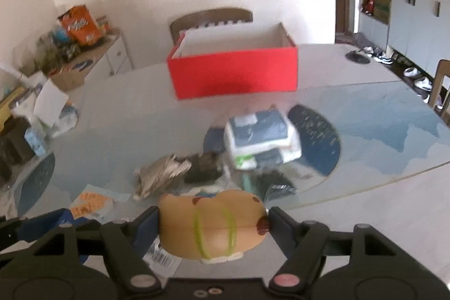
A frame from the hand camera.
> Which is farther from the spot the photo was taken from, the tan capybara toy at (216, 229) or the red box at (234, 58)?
the red box
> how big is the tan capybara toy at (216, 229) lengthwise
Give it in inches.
2.4 in
